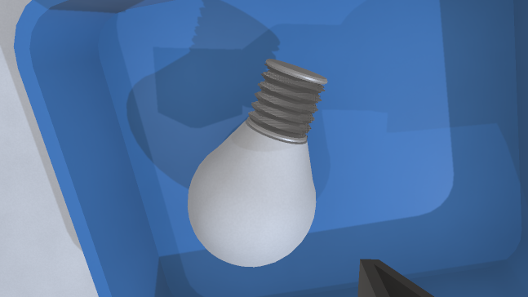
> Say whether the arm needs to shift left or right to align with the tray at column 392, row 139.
right
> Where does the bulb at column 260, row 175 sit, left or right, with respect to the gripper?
right
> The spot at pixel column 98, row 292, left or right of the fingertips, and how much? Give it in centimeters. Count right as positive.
-4.8
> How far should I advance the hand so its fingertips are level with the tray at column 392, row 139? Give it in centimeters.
9.7
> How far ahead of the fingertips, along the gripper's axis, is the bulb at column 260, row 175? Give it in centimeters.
5.4
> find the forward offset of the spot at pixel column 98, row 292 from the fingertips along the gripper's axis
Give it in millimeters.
58
